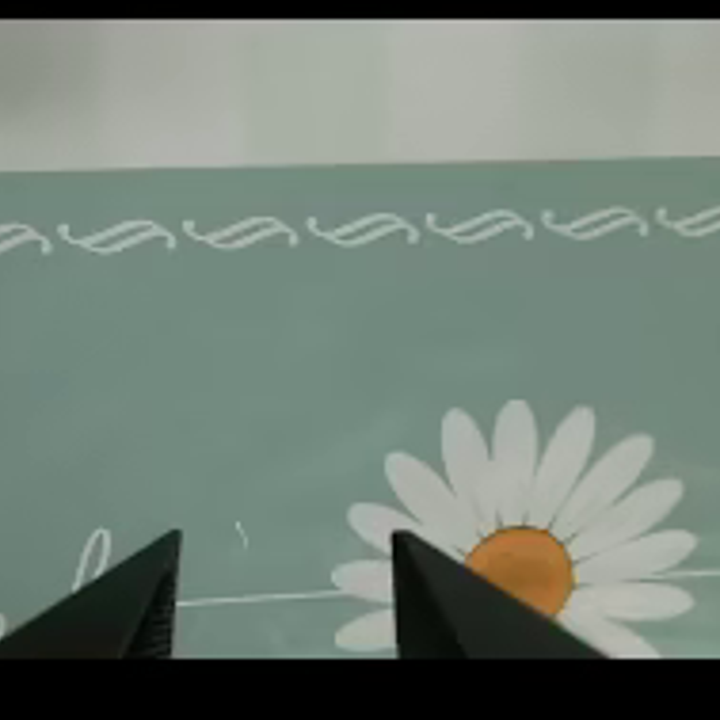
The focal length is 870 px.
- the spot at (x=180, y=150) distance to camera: 25.9 cm
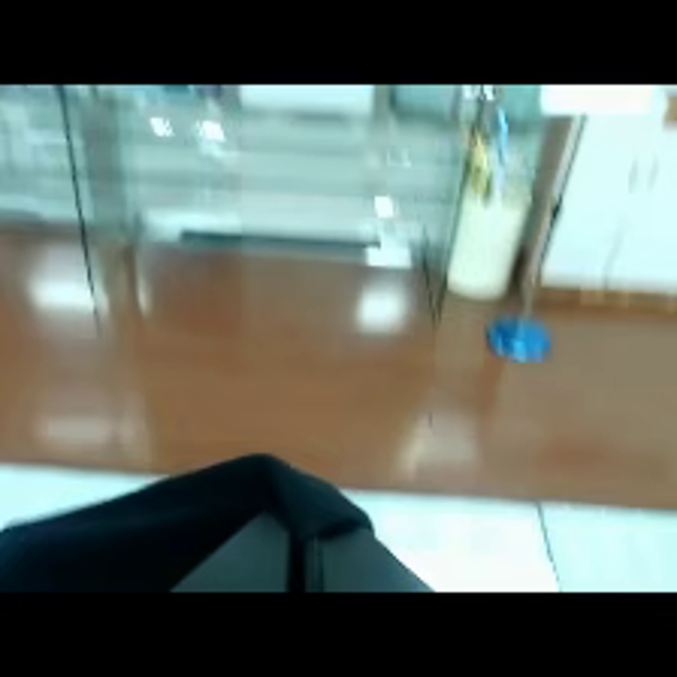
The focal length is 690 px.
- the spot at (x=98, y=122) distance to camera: 119.3 cm
